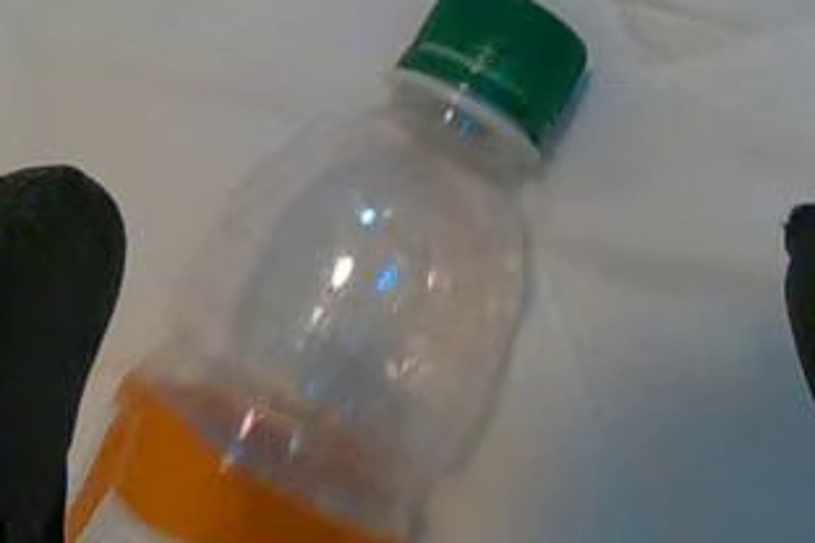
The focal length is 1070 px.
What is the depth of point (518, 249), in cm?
19.3
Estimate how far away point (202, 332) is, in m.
0.20
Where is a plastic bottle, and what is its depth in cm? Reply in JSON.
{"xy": [322, 379], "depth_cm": 18.2}
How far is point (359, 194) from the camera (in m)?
0.20
